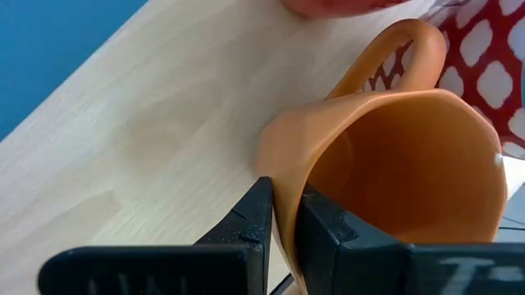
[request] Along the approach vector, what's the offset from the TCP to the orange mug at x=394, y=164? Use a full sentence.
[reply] The remaining forward travel before the fingers are even with the orange mug at x=394, y=164 is 1.3 inches.
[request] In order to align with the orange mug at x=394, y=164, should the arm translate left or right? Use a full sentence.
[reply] To line up with the orange mug at x=394, y=164, the gripper must shift right.
